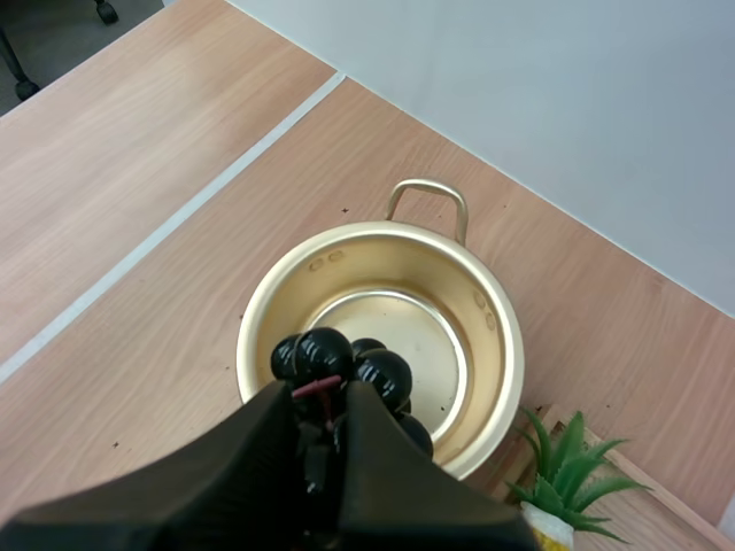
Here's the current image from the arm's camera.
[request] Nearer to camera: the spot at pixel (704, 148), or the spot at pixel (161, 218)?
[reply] The spot at pixel (704, 148)
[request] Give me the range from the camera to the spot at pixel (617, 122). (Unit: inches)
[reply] 11.0 inches
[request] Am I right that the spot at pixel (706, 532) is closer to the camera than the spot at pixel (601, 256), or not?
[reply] Yes
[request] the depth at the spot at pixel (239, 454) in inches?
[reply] 2.9 inches
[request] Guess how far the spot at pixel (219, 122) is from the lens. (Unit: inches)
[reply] 16.4 inches
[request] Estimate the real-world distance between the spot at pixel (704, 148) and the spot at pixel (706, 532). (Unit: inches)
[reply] 8.8 inches
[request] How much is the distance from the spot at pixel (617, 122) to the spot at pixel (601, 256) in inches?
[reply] 4.5 inches
